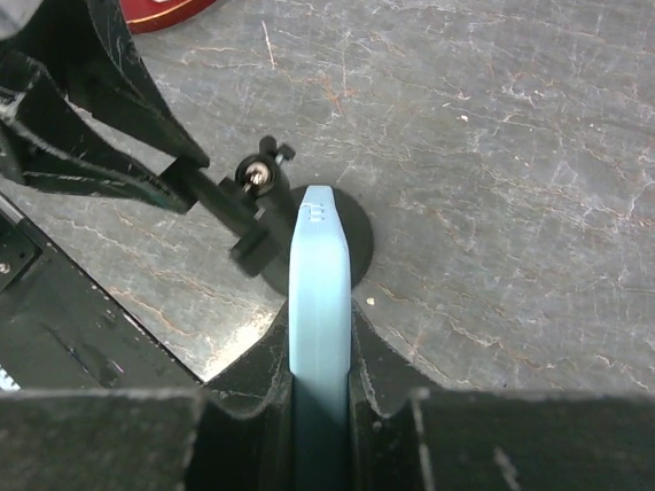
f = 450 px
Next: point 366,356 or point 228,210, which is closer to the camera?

Point 366,356.

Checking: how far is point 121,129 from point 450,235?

28.5 centimetres.

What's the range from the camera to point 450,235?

40.9 centimetres.

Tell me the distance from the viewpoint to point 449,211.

41.5 centimetres.

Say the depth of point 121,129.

23.9 centimetres.

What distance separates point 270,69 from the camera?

48.8 centimetres.

